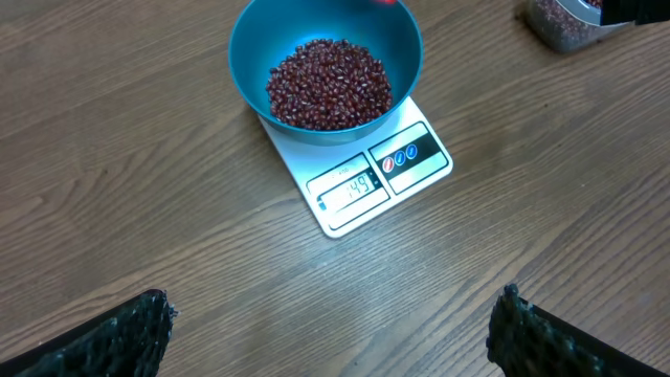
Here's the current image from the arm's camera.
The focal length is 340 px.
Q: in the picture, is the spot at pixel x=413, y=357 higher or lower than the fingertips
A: lower
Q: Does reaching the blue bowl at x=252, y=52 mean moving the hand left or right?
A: left
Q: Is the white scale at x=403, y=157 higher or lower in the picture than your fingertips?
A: higher
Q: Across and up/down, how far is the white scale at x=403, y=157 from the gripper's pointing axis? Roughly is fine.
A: 0.07m to the right, 0.05m down
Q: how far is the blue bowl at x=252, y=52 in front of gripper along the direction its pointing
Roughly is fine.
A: around 0.28m
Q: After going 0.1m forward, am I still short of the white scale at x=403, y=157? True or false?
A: true
